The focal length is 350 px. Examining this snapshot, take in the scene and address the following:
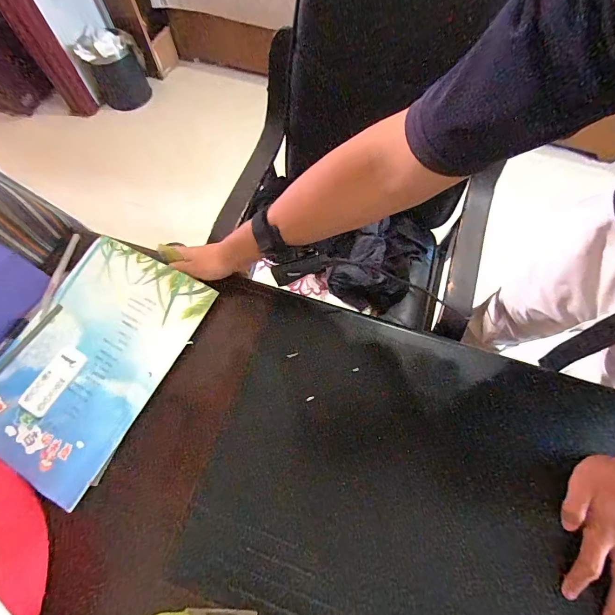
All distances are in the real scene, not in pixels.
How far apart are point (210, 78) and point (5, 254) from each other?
68.38 inches

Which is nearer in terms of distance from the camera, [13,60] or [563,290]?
[563,290]

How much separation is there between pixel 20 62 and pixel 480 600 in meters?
2.05

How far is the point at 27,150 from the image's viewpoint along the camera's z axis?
1.62 metres

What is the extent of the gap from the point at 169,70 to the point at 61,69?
499 millimetres

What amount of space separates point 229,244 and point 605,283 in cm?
49.4

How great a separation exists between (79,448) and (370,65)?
82.5 cm

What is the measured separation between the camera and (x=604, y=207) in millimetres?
442

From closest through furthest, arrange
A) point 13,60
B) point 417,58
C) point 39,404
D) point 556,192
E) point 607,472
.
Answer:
point 607,472 < point 39,404 < point 556,192 < point 417,58 < point 13,60

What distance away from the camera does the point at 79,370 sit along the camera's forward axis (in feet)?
1.47

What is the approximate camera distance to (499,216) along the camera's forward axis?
0.64m

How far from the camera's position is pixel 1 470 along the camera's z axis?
0.40 metres

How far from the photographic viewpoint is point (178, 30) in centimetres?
159.3

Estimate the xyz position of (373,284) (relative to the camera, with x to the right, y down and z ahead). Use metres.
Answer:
(0.144, -0.054, 0.779)

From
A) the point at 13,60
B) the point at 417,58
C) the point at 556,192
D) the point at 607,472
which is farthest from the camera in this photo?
the point at 13,60

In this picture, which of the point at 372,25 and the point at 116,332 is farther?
the point at 372,25

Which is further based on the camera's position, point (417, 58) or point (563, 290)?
point (417, 58)

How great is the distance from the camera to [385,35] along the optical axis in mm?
657

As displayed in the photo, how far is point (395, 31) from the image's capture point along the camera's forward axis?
0.65 meters

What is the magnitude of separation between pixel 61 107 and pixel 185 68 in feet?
2.00

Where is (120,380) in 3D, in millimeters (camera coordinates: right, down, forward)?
(-235, 90, 439)

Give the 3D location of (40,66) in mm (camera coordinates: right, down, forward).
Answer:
(-1046, -948, 1322)

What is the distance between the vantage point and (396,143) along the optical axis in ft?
0.93
